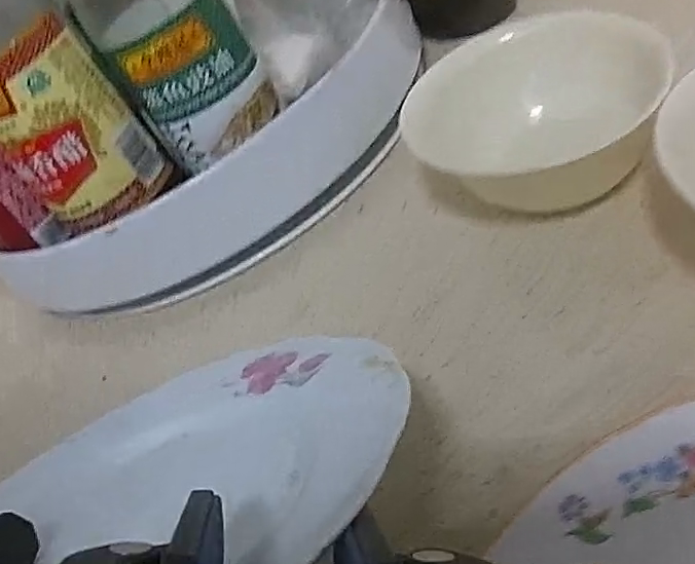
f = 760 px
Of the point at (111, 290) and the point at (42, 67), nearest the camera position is the point at (42, 67).
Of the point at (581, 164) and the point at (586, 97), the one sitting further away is the point at (586, 97).
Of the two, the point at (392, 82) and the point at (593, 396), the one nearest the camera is the point at (593, 396).
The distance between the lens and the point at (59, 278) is 0.363m.
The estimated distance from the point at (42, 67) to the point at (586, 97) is 0.240m.
